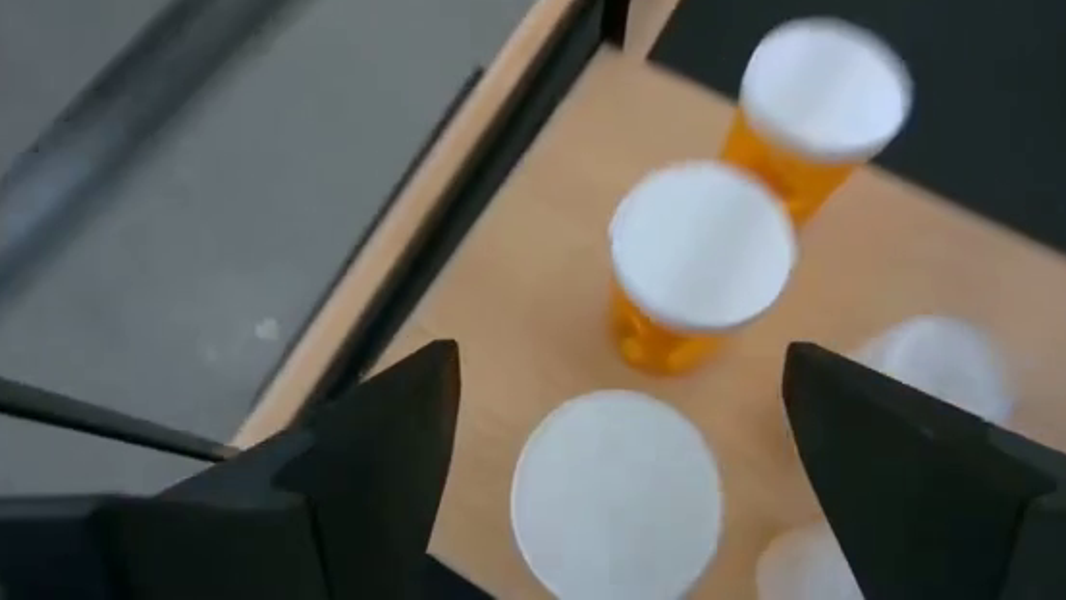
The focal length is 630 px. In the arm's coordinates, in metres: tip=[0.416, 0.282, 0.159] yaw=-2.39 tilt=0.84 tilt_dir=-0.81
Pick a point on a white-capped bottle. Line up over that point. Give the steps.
White-capped bottle: at (619, 492)
Spot straight below the gripper: (617, 408)
Gap right in the image ≈ 0.000 m
Gap up in the image ≈ -0.016 m
Image right, in the arm's axes = (cos(yaw), sin(yaw)) = (cos(-2.39), sin(-2.39)) = (-0.731, -0.683)
Image up, in the arm's axes = (-sin(yaw), cos(yaw)) = (0.683, -0.731)
Move = gap right · image right + gap up · image up = 0.000 · (-0.731, -0.683) + (-0.016) · (0.683, -0.731) = (-0.011, 0.012) m
Target = tip + move = (0.416, 0.282) + (-0.011, 0.012) = (0.405, 0.294) m
Distance to move = √((-0.011)² + 0.012²) = 0.016 m
Lined up already (within 0.02 m)? 0.016 < 0.02, so yes
